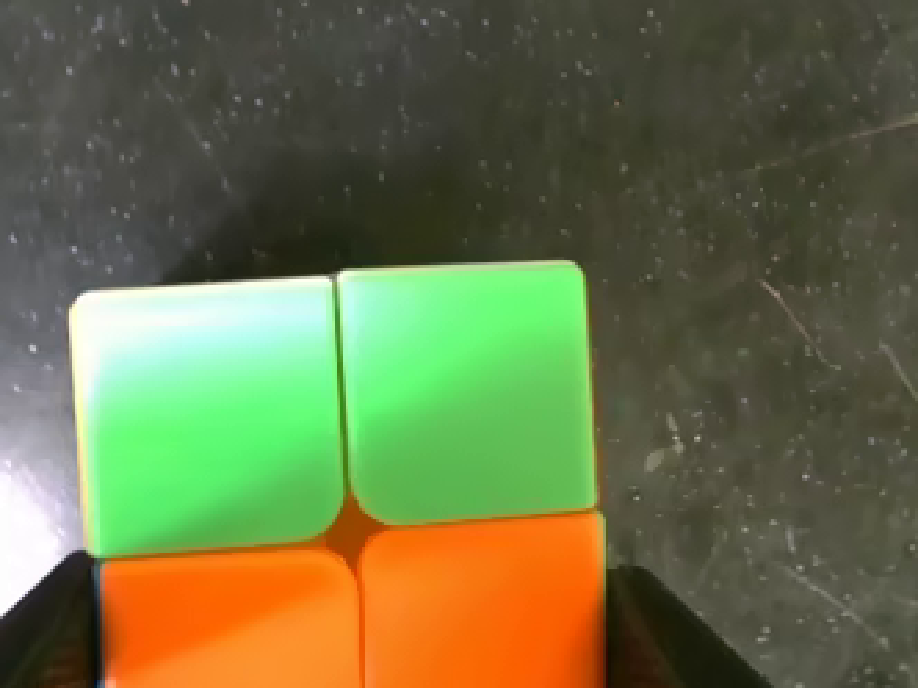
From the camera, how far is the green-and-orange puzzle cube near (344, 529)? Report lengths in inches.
The z-distance from the camera to the green-and-orange puzzle cube near (344, 529) is 3.5 inches.

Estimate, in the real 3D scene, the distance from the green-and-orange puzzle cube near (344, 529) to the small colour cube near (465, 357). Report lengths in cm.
The estimated distance from the small colour cube near (465, 357) to the green-and-orange puzzle cube near (344, 529) is 2.0 centimetres.

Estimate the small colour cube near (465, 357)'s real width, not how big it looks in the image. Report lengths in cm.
The width of the small colour cube near (465, 357) is 2.5 centimetres.

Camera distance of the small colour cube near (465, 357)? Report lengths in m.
Looking through the camera, the small colour cube near (465, 357) is about 0.089 metres away.

